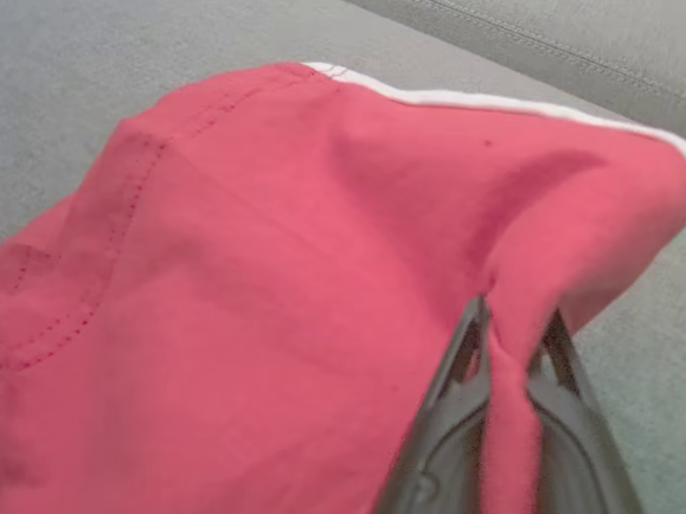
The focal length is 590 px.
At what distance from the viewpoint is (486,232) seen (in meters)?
0.108

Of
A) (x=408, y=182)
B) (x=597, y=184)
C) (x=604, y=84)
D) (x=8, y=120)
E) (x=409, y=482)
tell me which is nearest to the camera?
(x=409, y=482)

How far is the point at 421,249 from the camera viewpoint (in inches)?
4.70

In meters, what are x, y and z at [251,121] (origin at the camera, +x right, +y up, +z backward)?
(-0.022, 0.034, -0.159)

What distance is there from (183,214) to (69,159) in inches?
4.36

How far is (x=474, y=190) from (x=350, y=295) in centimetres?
3.3

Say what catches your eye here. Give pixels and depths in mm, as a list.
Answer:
- garment (242, 312): 129 mm

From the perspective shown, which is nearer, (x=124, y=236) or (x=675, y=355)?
(x=124, y=236)

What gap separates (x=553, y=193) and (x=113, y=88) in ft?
0.726

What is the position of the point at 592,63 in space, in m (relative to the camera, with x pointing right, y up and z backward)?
(0.202, 0.162, -0.452)

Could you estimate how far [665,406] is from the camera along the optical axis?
0.505 feet

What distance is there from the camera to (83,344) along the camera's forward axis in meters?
0.138

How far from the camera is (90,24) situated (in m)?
0.315

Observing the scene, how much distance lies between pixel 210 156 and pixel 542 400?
106 mm

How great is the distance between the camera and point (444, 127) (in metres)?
0.126

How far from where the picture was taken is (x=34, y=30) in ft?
1.010

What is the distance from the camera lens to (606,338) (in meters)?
0.172

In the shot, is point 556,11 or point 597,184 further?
point 556,11
